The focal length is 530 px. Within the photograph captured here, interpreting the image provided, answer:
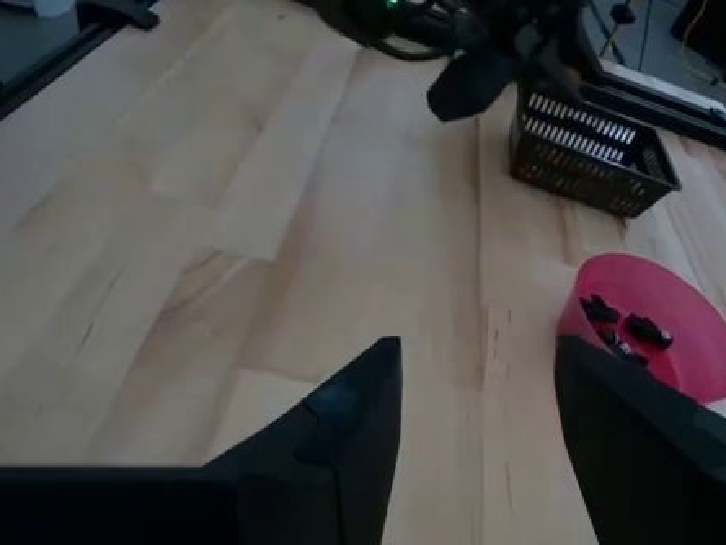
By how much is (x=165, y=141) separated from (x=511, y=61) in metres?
0.25

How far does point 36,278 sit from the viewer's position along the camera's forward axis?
0.986 feet

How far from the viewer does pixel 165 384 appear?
276mm

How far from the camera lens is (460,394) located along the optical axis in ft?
1.01

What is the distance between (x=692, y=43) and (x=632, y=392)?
440.4 centimetres

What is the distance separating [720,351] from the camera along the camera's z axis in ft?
1.08

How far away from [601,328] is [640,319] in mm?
34

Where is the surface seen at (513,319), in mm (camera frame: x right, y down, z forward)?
(104, 32, 358)

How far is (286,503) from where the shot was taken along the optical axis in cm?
4.7

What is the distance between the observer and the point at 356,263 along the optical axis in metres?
0.36

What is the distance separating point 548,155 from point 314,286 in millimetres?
248

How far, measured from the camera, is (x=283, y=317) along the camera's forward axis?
31.8 centimetres

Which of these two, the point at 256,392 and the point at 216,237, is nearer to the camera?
the point at 256,392

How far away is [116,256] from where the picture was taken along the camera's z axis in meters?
0.32

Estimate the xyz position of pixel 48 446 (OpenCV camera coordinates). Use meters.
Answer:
(-0.134, 0.074, 0.245)

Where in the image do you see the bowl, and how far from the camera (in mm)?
(658, 338), 360 mm

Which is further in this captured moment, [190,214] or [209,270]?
[190,214]

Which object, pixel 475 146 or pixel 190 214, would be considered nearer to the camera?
pixel 190 214
